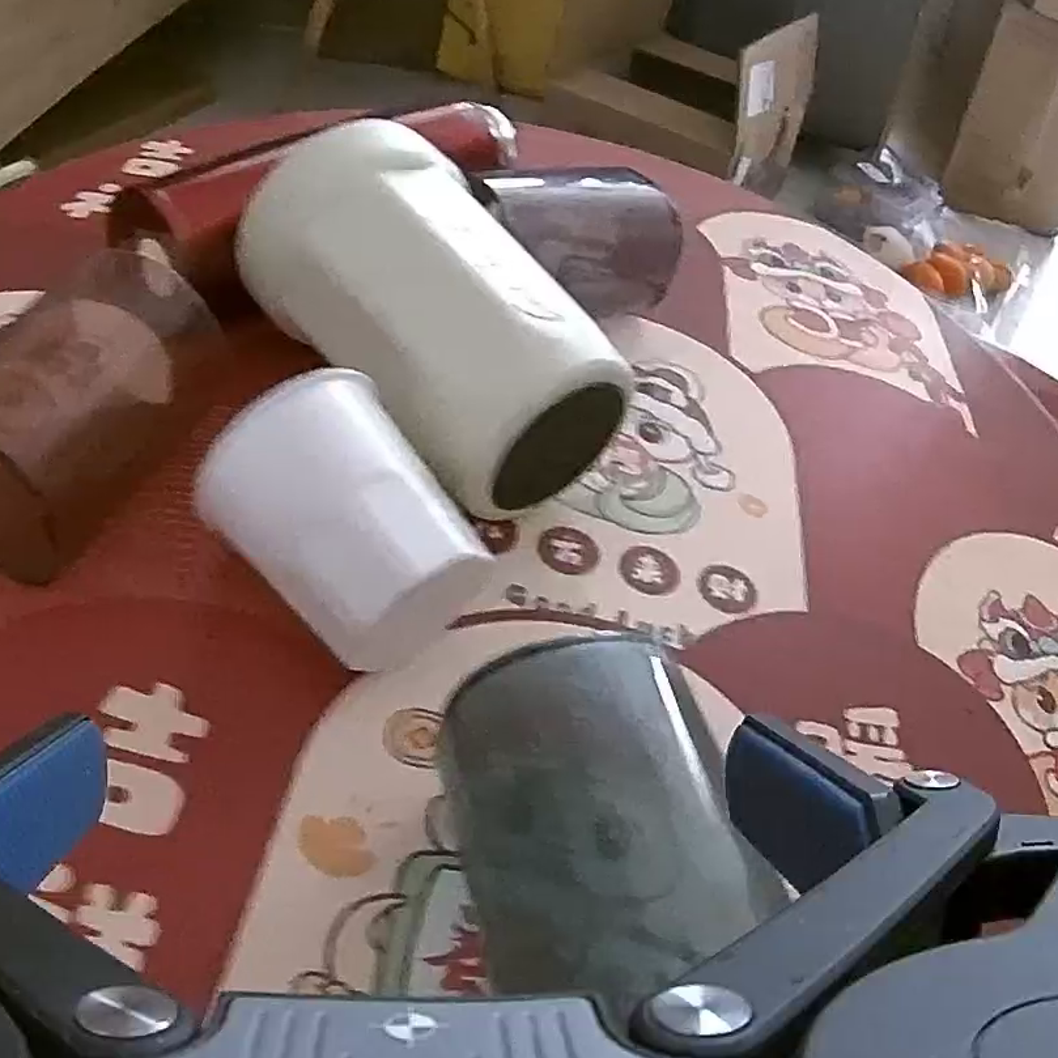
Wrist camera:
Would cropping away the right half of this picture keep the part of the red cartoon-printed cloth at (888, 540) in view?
no

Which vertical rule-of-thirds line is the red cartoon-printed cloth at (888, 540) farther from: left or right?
left

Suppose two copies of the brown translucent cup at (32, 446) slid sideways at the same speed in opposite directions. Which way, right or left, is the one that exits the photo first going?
left

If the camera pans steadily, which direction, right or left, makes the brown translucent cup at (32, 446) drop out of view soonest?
right

